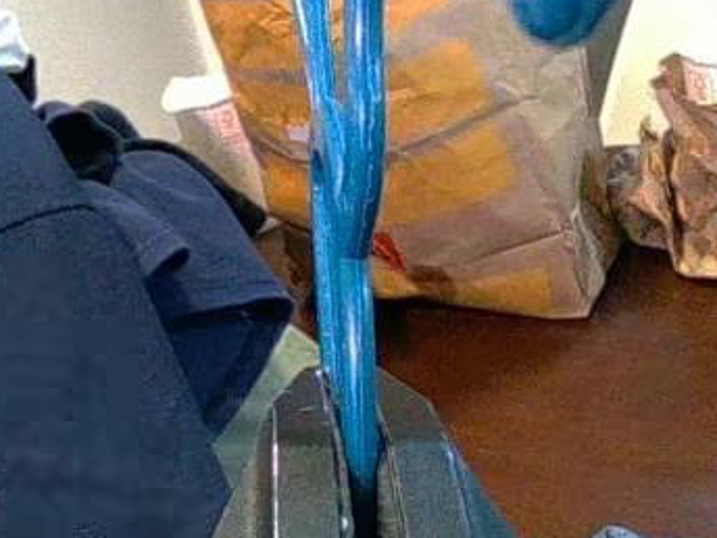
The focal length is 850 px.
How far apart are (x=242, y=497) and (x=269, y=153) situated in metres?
0.397

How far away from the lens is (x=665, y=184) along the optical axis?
480 millimetres

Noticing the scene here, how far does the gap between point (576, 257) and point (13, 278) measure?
10.99 inches

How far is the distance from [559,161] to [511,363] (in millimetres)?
103

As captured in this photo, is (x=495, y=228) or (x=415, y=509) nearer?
(x=415, y=509)

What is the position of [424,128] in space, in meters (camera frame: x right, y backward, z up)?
(0.031, -0.414, 0.068)

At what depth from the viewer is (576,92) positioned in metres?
0.445

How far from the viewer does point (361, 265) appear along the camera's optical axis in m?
0.094

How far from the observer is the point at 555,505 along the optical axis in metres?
0.343

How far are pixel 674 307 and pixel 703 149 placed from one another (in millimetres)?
80

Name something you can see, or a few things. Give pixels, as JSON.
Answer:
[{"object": "blue plastic hanger", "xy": [342, 205]}]

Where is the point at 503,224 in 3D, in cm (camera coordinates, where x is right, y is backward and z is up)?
(7.2, -43.5, 2.3)

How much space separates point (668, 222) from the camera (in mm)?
471

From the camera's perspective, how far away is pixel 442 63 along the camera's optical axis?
40.3 cm

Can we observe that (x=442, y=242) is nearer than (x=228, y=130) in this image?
Yes

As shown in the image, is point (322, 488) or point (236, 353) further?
point (236, 353)

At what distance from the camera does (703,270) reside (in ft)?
1.501

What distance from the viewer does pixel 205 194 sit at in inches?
15.94
